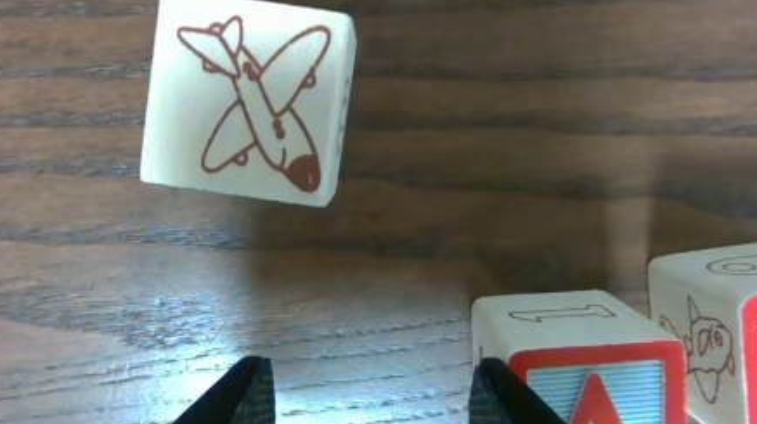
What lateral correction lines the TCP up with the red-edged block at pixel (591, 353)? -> 3.8 centimetres to the right or so.
